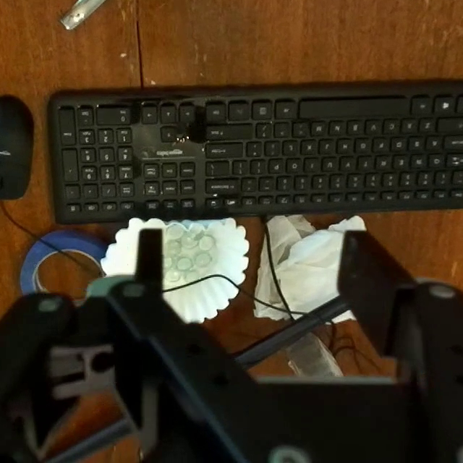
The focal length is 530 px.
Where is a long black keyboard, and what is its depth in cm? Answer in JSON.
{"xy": [266, 149], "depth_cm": 54.9}
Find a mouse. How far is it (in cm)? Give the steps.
Position in the image: (3, 149)
Opposite edges: (2, 96), (2, 200)
Size in the image = 200 − 96 = 104 px
True size ≈ 10.6 cm
Distance from the camera = focal length × true size ÷ size in the image = 530 × 10.6 ÷ 104 = 54.0 cm
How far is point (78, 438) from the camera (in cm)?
67.6
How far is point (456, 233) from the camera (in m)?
0.618
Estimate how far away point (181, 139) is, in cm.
54.4
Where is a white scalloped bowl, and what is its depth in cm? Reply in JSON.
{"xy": [207, 287], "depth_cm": 57.3}
